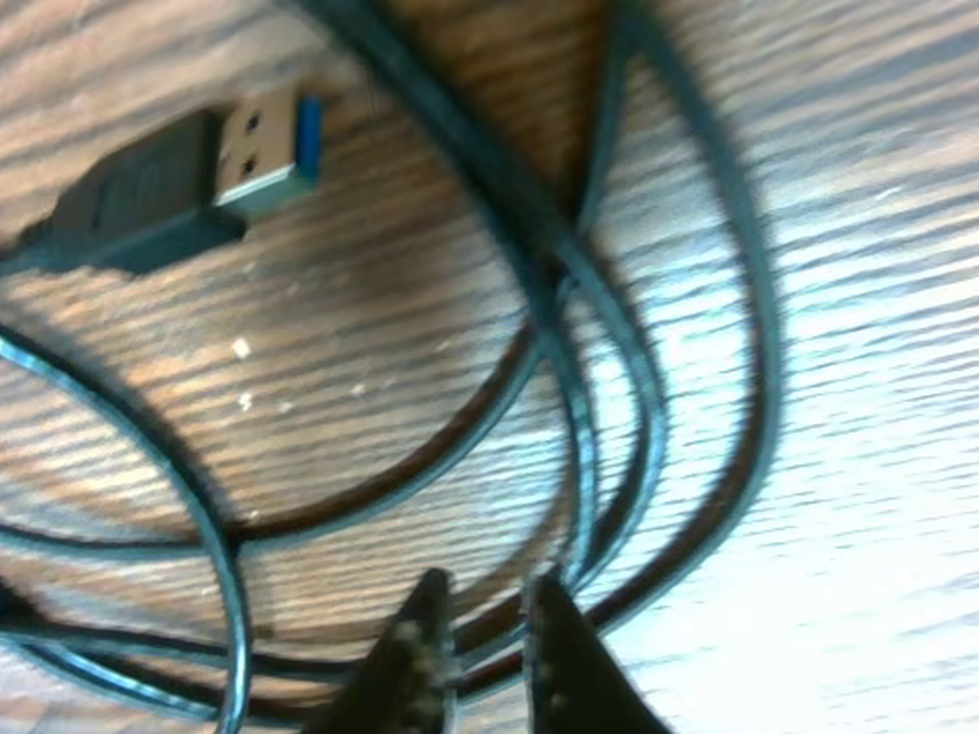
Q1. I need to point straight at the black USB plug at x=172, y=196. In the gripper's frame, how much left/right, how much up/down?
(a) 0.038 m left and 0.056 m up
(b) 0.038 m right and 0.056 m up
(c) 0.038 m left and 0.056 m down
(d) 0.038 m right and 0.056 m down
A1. a

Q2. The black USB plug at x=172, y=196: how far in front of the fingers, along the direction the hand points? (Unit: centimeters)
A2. 0.9 cm.

